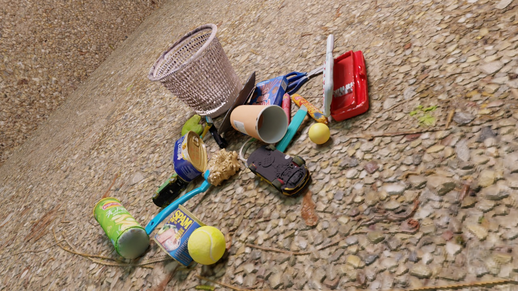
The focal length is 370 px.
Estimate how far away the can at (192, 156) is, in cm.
89.1
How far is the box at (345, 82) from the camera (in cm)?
75.5
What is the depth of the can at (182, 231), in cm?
70.8
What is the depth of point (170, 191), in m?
0.849
